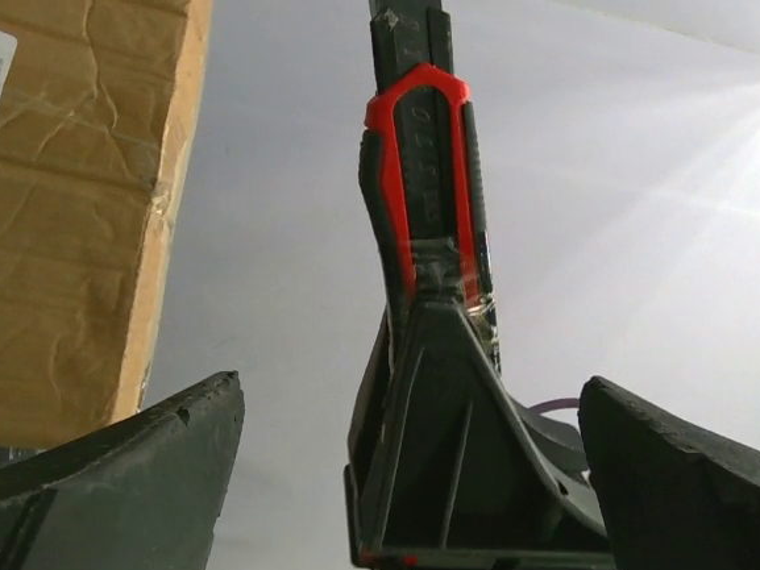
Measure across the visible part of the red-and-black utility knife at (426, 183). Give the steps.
Real span ≈ 3.1 cm
Edge pixels: (362, 191), (480, 178)
Span in pixels = sqrt((480 - 362)^2 + (191 - 178)^2) = 119 px
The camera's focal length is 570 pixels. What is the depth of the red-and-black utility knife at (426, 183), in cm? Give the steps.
Distance = focal length * real span / span in pixels = 570 * 3.1 / 119 = 14.8 cm
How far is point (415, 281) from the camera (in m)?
0.156
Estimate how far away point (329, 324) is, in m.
0.755
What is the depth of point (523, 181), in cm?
78.7
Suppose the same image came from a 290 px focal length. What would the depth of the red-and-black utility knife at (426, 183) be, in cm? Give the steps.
Distance = focal length * real span / span in pixels = 290 * 3.1 / 119 = 7.6 cm
